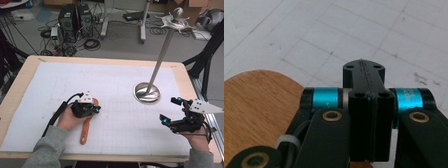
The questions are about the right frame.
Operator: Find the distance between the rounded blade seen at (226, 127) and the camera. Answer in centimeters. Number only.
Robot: 11.3
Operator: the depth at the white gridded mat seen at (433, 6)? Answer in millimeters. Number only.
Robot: 165
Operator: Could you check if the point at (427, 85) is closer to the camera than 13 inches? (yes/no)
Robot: Yes
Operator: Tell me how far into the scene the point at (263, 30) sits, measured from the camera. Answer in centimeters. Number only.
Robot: 15.3
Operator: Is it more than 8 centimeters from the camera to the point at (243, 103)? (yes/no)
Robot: Yes
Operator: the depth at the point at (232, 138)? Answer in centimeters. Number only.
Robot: 11.1
